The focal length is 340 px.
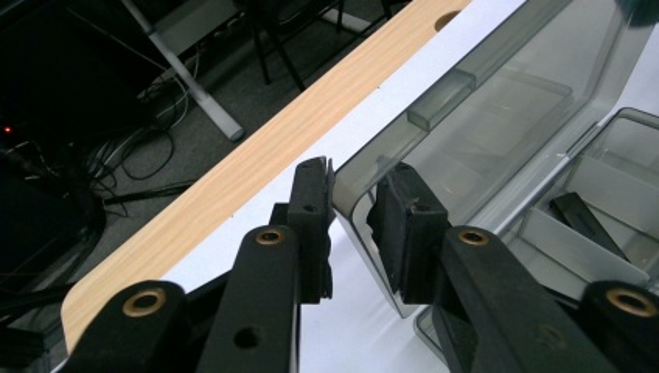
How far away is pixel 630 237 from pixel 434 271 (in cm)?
20.7

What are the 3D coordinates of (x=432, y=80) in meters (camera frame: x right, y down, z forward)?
(0.103, -0.107, 0.337)

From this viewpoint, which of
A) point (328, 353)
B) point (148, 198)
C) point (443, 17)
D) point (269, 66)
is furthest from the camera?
point (269, 66)

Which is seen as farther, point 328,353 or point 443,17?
point 443,17

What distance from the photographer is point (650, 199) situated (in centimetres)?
18.9

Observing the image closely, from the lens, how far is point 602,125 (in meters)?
0.215

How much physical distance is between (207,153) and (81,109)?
531 millimetres

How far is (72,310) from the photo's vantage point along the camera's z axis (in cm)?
34.5

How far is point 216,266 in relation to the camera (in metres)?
0.295

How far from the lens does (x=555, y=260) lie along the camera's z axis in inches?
8.43

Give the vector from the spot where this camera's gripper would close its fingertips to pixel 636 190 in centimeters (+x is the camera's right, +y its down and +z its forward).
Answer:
(16.5, 0.0, 8.0)

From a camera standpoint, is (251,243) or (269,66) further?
(269,66)

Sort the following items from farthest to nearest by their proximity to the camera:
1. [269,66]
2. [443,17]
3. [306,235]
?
[269,66], [443,17], [306,235]

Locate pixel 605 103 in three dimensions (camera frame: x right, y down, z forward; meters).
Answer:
(0.182, -0.055, 0.221)

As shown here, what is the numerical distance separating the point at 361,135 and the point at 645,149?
20.8 centimetres

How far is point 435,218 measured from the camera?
0.261 ft

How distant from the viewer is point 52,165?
4.858 ft

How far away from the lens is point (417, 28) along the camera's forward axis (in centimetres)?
42.6

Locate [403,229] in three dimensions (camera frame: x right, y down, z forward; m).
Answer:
(0.018, 0.010, 0.083)

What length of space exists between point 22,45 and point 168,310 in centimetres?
155.4

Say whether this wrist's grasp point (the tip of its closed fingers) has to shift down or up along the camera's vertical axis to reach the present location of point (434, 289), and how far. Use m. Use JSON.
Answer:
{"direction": "down", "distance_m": 0.024}

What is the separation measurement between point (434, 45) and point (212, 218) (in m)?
0.301

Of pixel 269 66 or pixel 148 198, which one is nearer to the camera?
pixel 148 198

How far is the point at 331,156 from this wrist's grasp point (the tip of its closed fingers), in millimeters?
215

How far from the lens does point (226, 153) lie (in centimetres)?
139.3

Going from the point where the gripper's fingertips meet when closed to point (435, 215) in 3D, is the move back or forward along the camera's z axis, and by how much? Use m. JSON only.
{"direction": "back", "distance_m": 0.032}

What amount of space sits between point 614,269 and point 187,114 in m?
1.705
